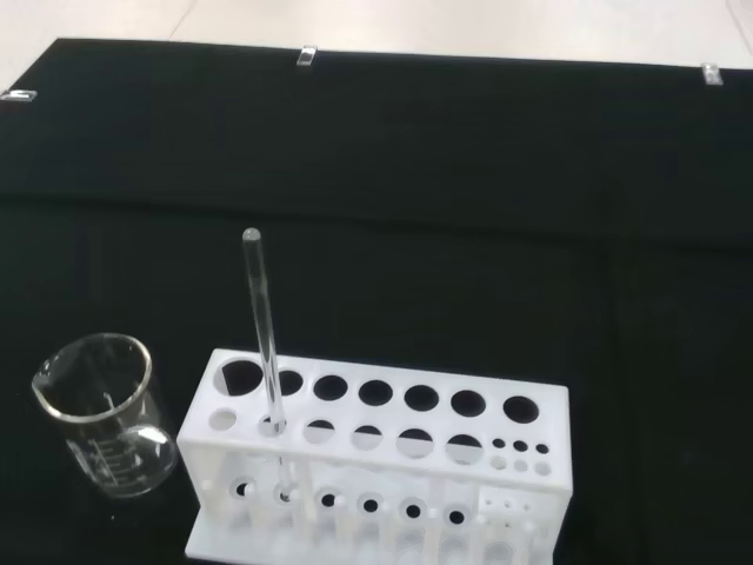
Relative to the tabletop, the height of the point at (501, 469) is 8.8 cm.
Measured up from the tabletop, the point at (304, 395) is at 8.9 cm.
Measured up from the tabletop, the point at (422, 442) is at 8.6 cm.
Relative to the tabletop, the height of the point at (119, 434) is 7.1 cm.
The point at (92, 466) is 4.1 cm above the tabletop.
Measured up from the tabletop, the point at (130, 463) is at 3.7 cm.
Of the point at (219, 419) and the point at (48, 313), the point at (48, 313) is lower.
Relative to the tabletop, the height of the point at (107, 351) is 8.6 cm.
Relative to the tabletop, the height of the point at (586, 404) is 0.0 cm.
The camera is 44.7 cm above the tabletop.
